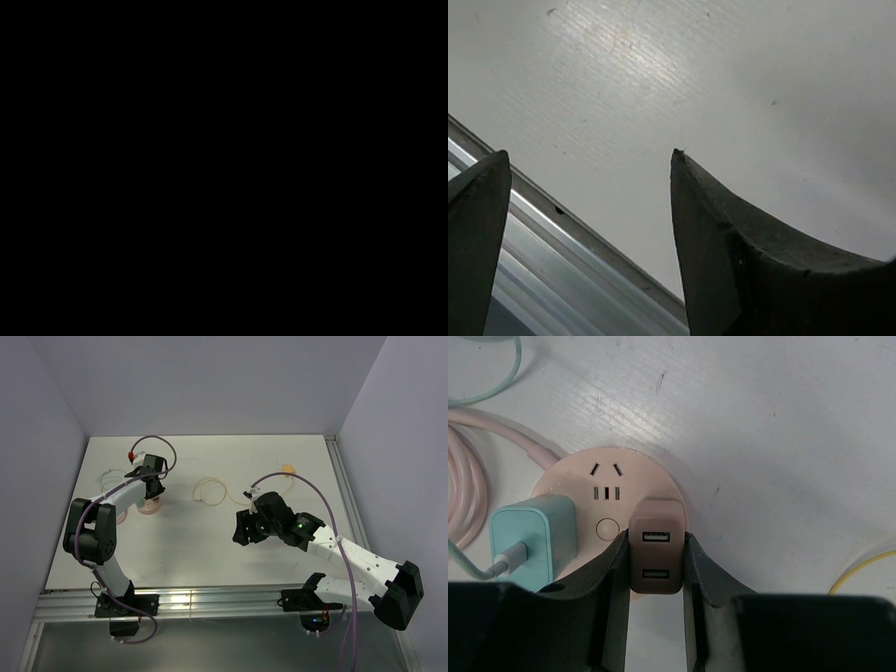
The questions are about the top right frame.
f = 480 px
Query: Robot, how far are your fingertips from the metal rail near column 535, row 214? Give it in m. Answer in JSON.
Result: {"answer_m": 0.20}
